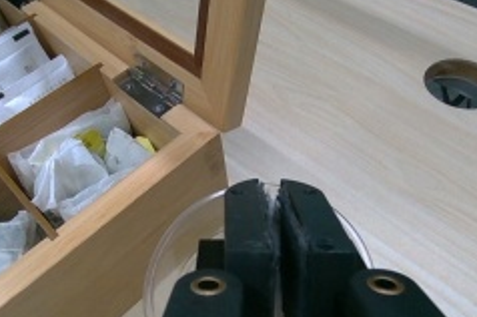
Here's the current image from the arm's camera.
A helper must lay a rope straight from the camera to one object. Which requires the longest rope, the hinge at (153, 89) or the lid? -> the lid
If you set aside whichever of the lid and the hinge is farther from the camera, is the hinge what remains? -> yes
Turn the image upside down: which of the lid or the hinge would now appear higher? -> the hinge
